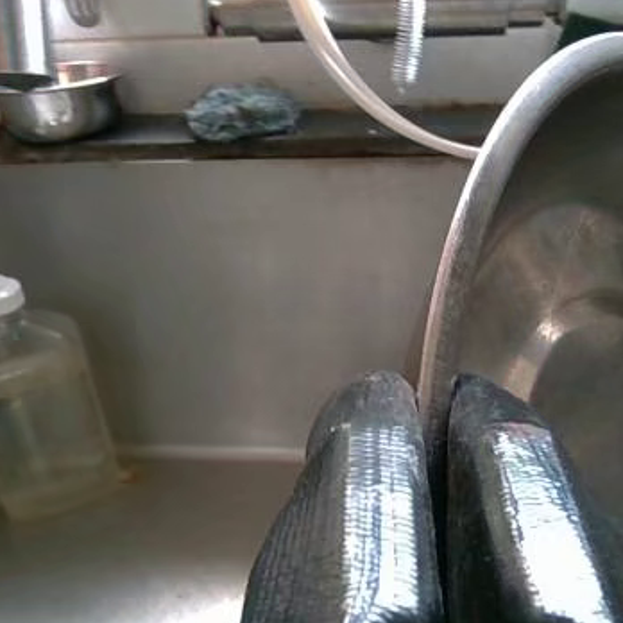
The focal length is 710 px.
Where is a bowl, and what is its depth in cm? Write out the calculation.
Pixel: (72, 108)
Endpoints: (1, 121), (114, 87)
Span in pixels = sqrt((114 - 1)^2 + (121 - 87)^2) = 118 px
Physical span ≈ 7.3 cm
Depth = focal length * physical span / span in pixels = 710 * 7.3 / 118 = 43.9 cm
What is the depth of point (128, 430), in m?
0.527
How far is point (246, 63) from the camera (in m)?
0.426
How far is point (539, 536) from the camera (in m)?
0.063
